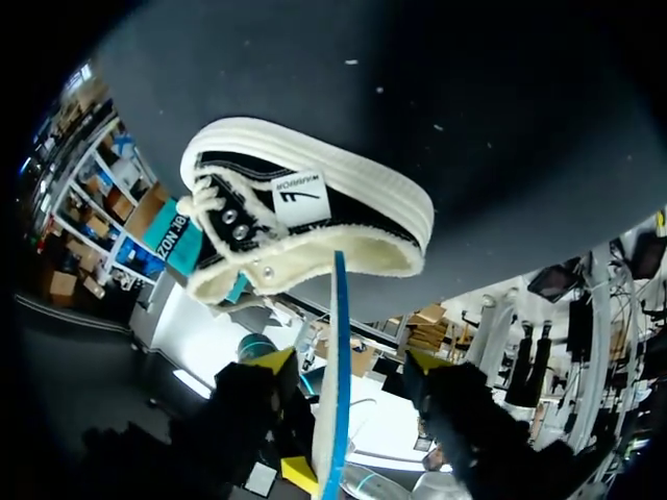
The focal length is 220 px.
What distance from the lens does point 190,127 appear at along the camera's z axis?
6.53 inches

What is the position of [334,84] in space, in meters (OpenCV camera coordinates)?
(-0.008, -0.108, 0.097)

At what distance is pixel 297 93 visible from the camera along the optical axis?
0.357 feet

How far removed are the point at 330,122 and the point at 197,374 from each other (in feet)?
13.69

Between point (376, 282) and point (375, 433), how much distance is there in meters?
3.69

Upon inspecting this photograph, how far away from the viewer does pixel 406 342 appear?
2.90 metres

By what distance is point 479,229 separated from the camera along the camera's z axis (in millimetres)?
153

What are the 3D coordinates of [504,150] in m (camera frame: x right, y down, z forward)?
(0.090, -0.066, 0.088)

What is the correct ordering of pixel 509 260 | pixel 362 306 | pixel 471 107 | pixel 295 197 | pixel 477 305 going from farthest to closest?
pixel 477 305 → pixel 362 306 → pixel 509 260 → pixel 295 197 → pixel 471 107

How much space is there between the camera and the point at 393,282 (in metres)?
0.33

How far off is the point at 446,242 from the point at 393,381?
3.32m

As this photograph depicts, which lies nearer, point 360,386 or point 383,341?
point 383,341

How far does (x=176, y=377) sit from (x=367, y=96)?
4255 millimetres

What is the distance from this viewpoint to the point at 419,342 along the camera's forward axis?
276.6 centimetres

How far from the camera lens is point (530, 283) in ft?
2.50

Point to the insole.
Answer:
(336,344)

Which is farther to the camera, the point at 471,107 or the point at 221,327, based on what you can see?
the point at 221,327

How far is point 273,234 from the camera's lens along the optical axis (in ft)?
0.41
